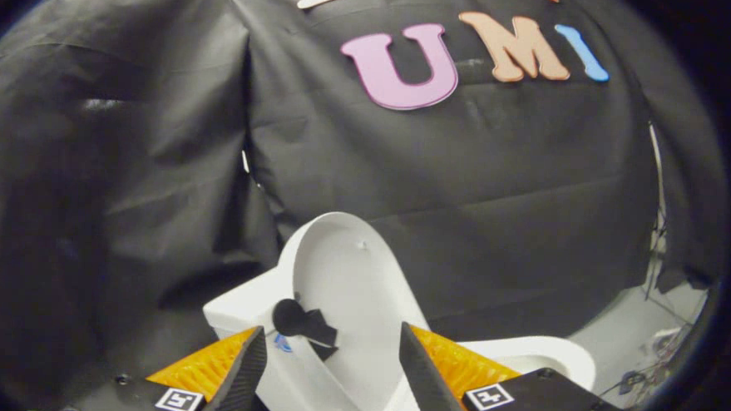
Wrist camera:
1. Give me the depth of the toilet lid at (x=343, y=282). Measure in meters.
The toilet lid at (x=343, y=282) has a depth from the camera of 0.433 m.
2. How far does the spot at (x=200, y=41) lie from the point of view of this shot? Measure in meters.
Looking through the camera, the spot at (x=200, y=41) is about 0.546 m away.
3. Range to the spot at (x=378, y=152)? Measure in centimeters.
The estimated depth of the spot at (x=378, y=152) from the camera is 69.2 cm.
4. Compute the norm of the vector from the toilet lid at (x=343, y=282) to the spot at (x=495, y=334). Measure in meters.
A straight line from the toilet lid at (x=343, y=282) to the spot at (x=495, y=334) would be 0.611 m long.
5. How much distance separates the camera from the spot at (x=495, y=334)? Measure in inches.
The distance from the camera to the spot at (x=495, y=334) is 27.5 in.
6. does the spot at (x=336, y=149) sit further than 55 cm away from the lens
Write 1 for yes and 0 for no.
1
